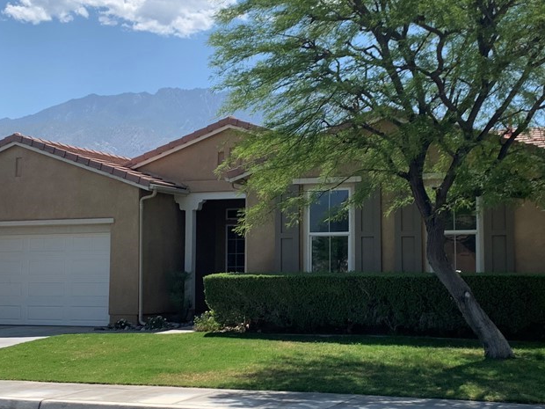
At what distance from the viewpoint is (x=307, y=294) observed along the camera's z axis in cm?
1713

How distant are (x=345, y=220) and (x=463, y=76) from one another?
687 centimetres

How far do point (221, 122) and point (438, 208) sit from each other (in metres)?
9.16

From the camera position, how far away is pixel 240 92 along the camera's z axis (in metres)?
12.9

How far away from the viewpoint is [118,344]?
16.5m

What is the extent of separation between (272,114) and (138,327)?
8.58 m

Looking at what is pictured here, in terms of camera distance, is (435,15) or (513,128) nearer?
(435,15)

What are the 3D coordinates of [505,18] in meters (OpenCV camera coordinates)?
(3.49, -2.79, 11.77)

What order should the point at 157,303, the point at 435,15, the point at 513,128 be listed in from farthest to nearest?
the point at 157,303, the point at 513,128, the point at 435,15

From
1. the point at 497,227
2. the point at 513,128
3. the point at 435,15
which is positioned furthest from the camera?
the point at 497,227

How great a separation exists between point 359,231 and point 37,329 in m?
8.66

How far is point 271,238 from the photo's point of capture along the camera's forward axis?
740 inches

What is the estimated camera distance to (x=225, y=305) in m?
17.9

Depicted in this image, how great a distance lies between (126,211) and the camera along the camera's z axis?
2027cm

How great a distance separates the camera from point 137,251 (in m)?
20.0

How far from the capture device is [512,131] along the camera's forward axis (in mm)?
13122

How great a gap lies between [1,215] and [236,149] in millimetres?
10447

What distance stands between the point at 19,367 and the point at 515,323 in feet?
30.3

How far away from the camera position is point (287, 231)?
18461 mm

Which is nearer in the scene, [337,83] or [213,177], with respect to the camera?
[337,83]

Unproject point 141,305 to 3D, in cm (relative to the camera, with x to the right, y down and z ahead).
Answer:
(-324, 251, 1998)

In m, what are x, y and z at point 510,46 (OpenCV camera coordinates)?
(3.52, -2.34, 11.65)

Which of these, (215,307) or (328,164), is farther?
(215,307)
